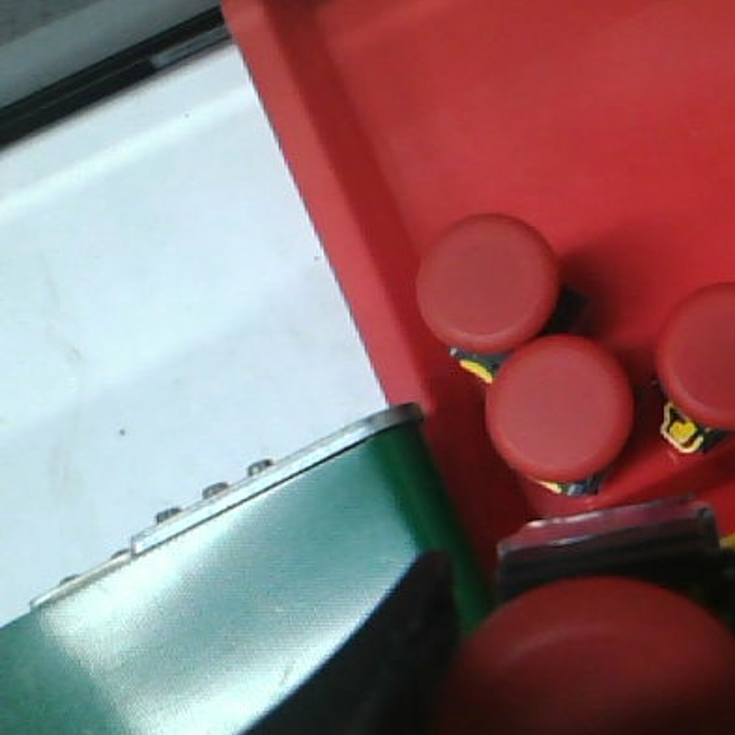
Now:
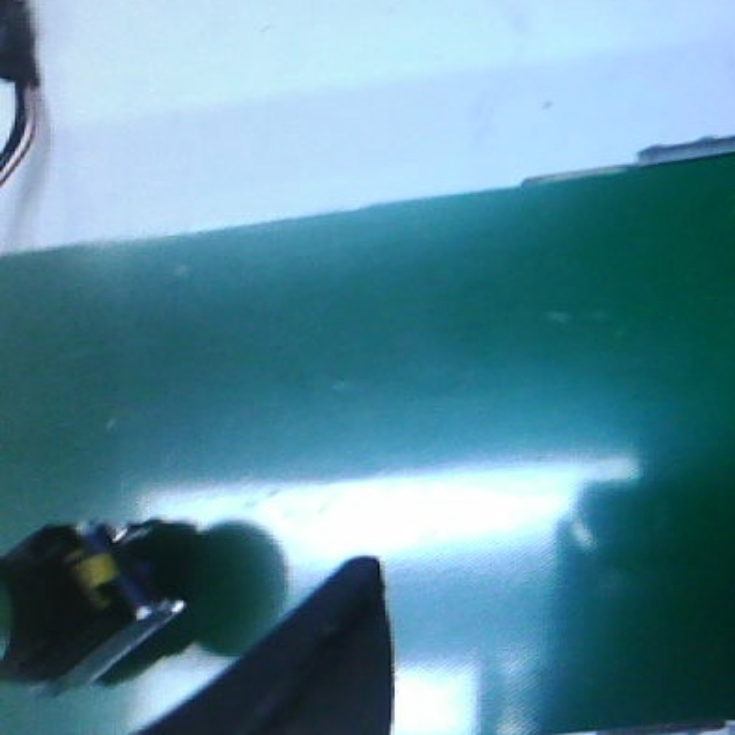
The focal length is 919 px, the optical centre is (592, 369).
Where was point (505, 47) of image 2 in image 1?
[70, 379]
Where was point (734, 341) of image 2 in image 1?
hidden
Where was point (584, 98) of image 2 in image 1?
[160, 407]
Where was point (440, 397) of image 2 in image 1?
out of view
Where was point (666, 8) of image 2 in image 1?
[217, 291]
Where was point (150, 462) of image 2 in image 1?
out of view
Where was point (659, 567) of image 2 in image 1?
out of view
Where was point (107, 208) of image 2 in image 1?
out of view
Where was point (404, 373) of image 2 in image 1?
out of view
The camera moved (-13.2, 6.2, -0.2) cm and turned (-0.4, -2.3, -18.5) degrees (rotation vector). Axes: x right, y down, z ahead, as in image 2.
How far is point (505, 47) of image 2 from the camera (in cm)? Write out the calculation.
In image 1: (70, 379)
Lens distortion: small
Without the rotation = (70, 379) rotated by (0.4, 2.3, 18.5) degrees = (141, 216)
Shift in x = 141 - 505 = -364 px
Pixels from centre = 141 - 592 = -451 px
Depth = (focal length * move right - pixels from centre * move ahead) / shift = (919 * (-13.2) - (-451) * (-0.2)) / (-364) = (-12130.8 - 90.2) / (-364) = -12221 / (-364) = 33.6 cm
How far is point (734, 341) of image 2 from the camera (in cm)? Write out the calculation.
In image 1: hidden, so can't triangulate
Depth by eye ~ 24.5 cm
